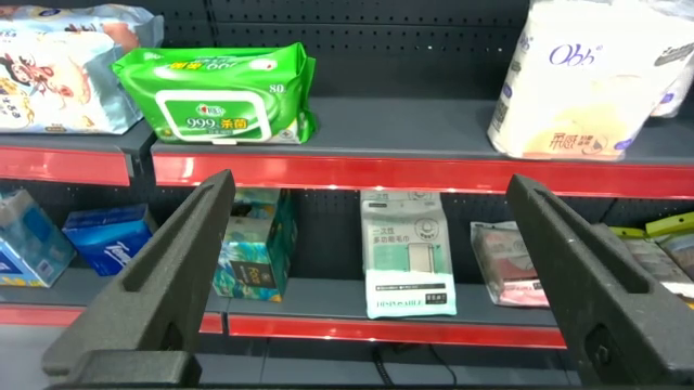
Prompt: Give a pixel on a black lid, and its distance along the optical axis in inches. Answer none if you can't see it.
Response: none

